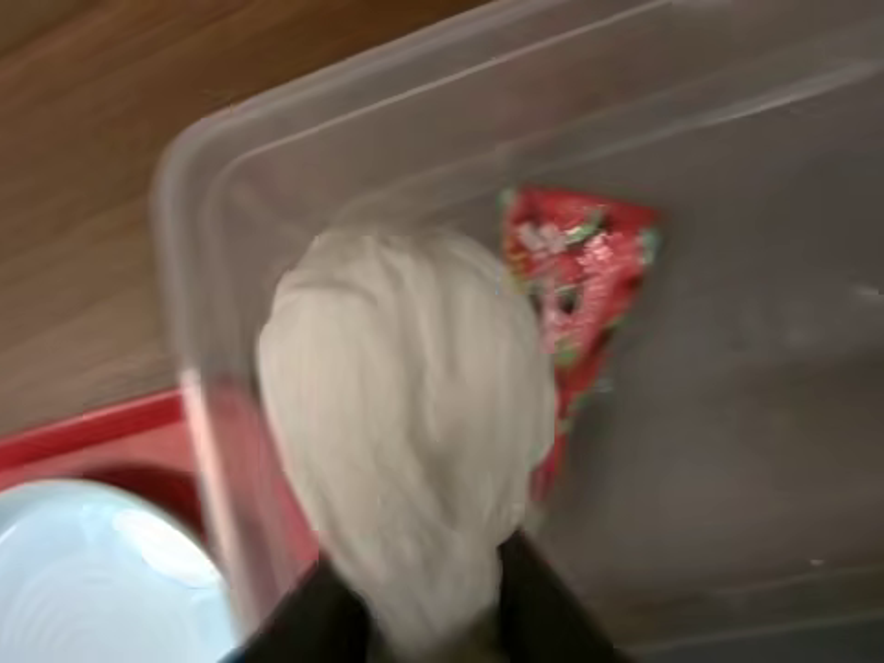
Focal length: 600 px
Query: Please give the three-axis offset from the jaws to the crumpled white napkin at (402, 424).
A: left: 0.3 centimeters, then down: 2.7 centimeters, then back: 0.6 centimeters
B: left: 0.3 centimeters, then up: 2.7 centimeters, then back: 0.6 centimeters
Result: B
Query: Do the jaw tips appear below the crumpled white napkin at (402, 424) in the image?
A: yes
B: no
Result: A
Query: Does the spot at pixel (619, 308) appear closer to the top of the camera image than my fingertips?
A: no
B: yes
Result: B
